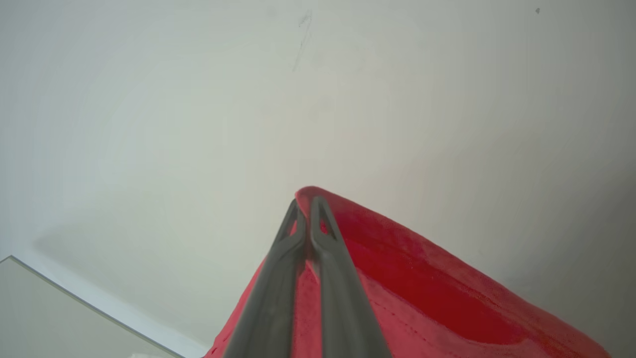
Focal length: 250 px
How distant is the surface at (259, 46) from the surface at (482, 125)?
35.2 cm.
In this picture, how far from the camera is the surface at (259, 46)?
37.3 cm.
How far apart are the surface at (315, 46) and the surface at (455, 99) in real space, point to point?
21.7 cm.
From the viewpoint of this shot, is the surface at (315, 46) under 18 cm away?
No.
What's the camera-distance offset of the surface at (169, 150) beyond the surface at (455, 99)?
10.8 cm.
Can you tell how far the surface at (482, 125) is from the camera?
34.5 cm.
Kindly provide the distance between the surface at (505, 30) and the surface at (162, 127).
55.5 cm.
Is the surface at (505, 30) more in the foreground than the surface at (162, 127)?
Yes.
